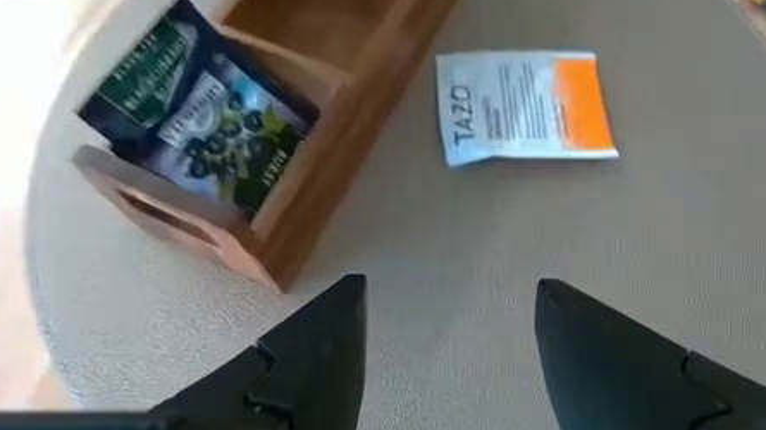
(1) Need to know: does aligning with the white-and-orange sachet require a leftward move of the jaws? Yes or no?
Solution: no
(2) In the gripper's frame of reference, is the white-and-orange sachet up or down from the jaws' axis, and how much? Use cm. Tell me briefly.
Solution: Nudge it 1.0cm up.
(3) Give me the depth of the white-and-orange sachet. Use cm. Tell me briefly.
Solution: 27.3cm or so.
